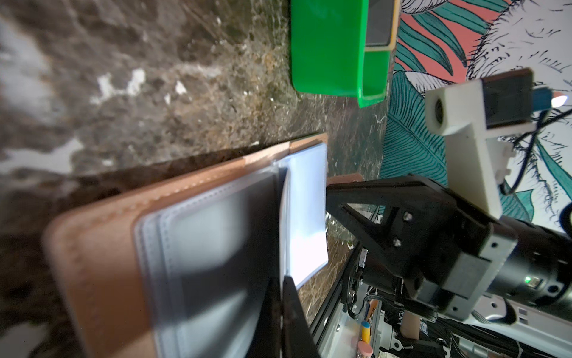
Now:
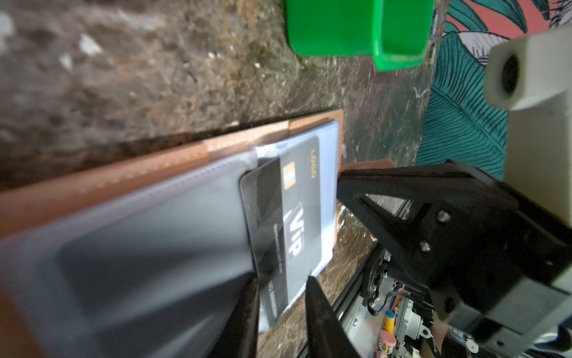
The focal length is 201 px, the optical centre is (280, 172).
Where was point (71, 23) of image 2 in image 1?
[172, 74]
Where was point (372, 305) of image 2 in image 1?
[352, 308]
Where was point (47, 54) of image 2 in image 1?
[159, 94]
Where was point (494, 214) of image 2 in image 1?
[441, 210]
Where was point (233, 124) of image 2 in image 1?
[255, 143]
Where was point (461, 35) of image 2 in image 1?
[407, 73]
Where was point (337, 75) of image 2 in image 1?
[322, 106]
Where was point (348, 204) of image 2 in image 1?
[335, 213]
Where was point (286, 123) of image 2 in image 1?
[288, 144]
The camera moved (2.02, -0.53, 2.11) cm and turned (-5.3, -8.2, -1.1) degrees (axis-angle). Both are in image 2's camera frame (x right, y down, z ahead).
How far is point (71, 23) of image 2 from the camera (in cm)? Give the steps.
Match in image 1: (172, 74)
Lens distortion: small, but non-square pixels can throw off triangulation
Depth by eye ≈ 4.2 cm
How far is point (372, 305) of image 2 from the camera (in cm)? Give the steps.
Match in image 1: (352, 308)
Lens distortion: small, but non-square pixels can throw off triangulation
Depth by eye ≈ 28.6 cm
